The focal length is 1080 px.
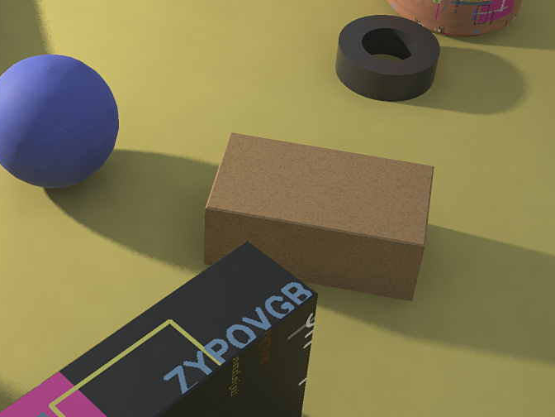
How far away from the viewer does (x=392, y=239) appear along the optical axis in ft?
1.593

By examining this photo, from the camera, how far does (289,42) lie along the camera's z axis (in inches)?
25.74

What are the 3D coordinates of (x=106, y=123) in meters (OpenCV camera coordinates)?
(-0.083, -0.041, 0.521)

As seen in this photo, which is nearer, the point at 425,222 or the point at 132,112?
the point at 425,222

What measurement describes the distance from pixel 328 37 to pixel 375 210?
0.194 meters

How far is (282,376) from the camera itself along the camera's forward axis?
16.06 inches

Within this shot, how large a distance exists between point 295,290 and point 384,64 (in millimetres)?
253

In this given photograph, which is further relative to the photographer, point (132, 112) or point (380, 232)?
point (132, 112)

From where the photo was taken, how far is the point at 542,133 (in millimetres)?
607

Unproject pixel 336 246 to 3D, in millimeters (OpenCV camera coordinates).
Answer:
(27, 17, 494)

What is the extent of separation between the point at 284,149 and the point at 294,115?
3.31 inches

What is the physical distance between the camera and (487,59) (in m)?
0.654

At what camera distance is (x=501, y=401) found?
47.3 centimetres

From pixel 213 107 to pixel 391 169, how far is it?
0.429ft

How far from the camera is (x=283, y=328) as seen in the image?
38.5 centimetres

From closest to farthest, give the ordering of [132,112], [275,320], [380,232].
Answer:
[275,320] < [380,232] < [132,112]

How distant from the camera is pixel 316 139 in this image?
591 millimetres
